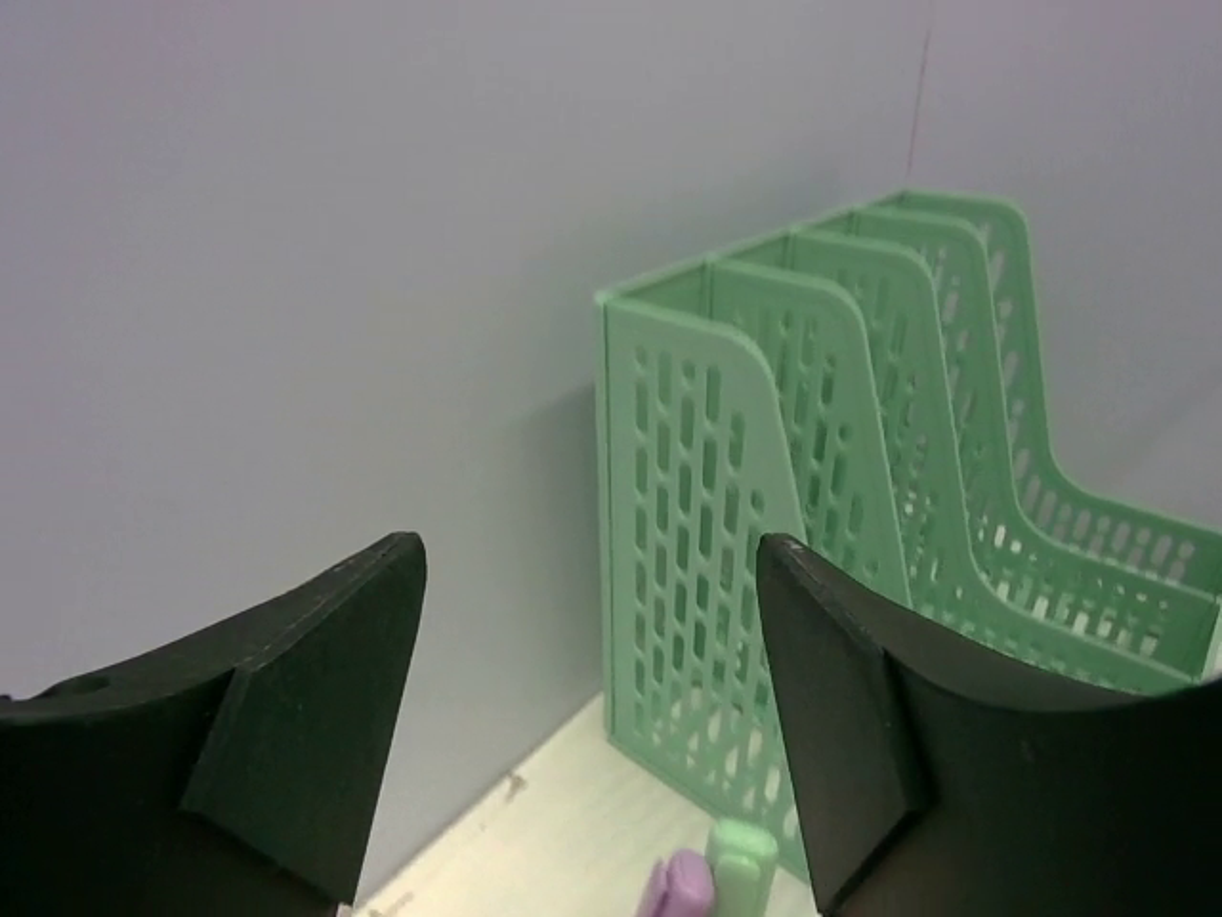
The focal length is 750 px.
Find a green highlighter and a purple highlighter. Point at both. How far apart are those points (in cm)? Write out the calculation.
Green highlighter: at (739, 851), depth ≈ 24.0 cm
Purple highlighter: at (680, 883), depth ≈ 23.9 cm
Gap in the image plane ≈ 2.2 cm
Depth gap = 24.0 − 23.9 = 0.1 cm
Total distance = √(gap in the image plane² + depth gap²) = √(2.2² + 0.1²) = 2.2 cm
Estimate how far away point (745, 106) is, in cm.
41.0
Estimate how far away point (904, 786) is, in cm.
7.5
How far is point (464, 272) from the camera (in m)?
0.30
